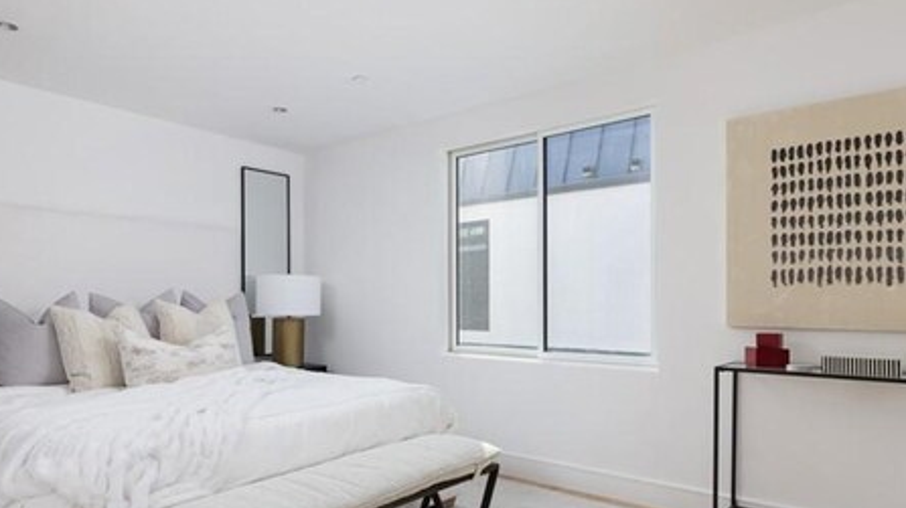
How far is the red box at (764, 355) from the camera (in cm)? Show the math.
Opposite edges: (744, 356), (790, 359)
True size ≈ 20.3 cm
Size in pixels = √((790 - 744)² + (359 - 356)²) = 46 px
Focal length ≈ 620 px
Depth = focal length × true size / size in pixels = 620 × 20.3 / 46 = 273.6 cm
